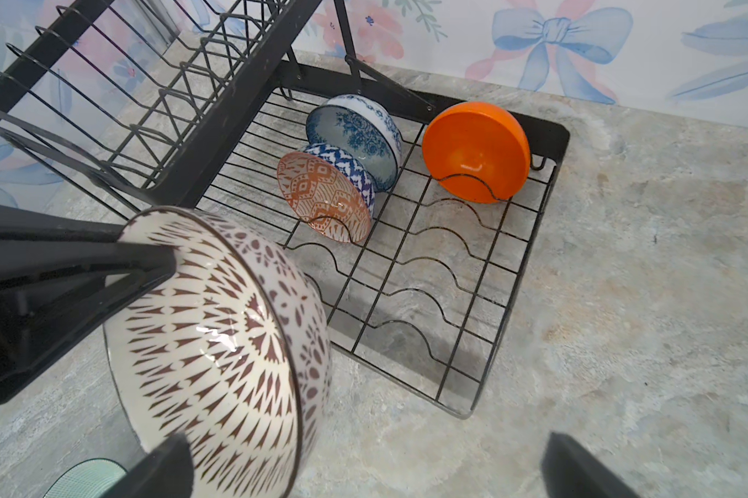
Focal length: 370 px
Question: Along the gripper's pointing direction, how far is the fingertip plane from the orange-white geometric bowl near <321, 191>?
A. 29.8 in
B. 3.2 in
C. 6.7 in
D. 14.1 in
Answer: D

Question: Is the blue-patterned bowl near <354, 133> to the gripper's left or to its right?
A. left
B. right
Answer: A

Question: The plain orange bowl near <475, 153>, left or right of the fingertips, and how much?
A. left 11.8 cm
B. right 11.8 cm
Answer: B

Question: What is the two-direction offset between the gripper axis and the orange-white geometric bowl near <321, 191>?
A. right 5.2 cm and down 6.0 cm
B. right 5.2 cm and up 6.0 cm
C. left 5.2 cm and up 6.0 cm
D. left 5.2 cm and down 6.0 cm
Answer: D

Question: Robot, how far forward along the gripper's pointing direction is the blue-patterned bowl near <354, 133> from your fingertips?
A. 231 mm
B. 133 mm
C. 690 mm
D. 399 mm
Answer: D

